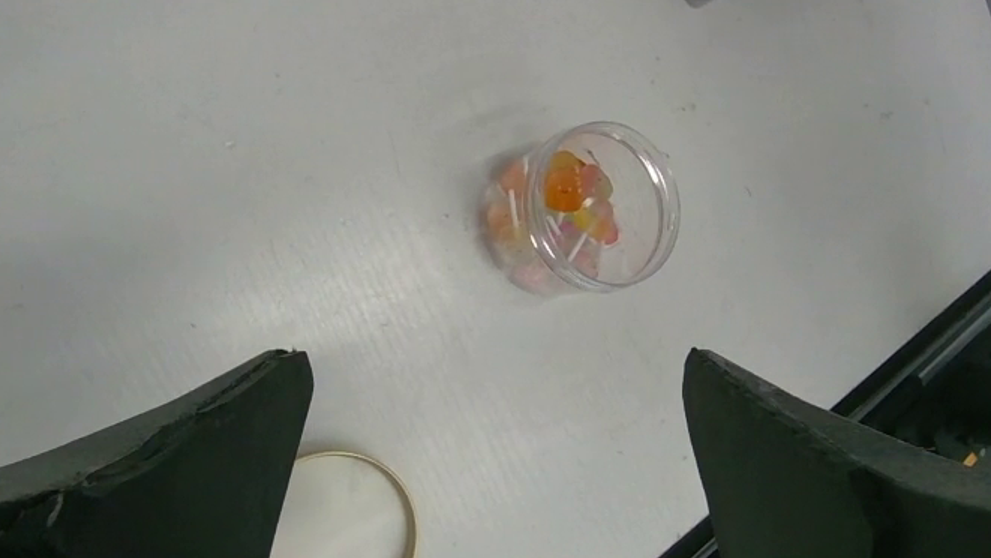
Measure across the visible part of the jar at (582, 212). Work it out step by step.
Real span ≈ 9.9 cm
Edges: (488, 244), (673, 183)
Apparent span = sqrt((673 - 488)^2 + (244 - 183)^2) = 195 px
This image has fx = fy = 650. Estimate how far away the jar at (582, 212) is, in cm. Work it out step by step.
Distance from the camera = focal length * real span / apparent span = 650 * 9.9 / 195 = 33.0 cm
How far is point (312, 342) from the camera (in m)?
0.30
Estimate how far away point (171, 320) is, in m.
0.28
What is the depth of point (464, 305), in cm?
33.7
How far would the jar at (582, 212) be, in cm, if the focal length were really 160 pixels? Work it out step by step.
Distance from the camera = focal length * real span / apparent span = 160 * 9.9 / 195 = 8.1 cm
